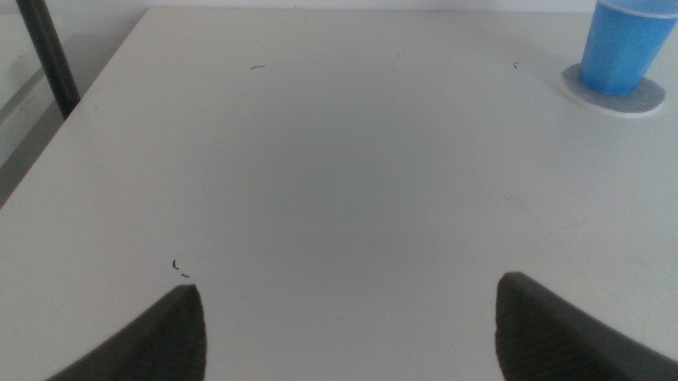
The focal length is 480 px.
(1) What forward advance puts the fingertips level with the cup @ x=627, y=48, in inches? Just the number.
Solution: 11.9
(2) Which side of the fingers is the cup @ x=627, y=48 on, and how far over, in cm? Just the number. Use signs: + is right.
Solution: 22.9
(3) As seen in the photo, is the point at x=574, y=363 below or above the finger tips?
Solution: below
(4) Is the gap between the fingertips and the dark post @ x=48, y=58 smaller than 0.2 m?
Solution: no
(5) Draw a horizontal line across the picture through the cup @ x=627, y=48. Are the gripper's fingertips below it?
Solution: yes
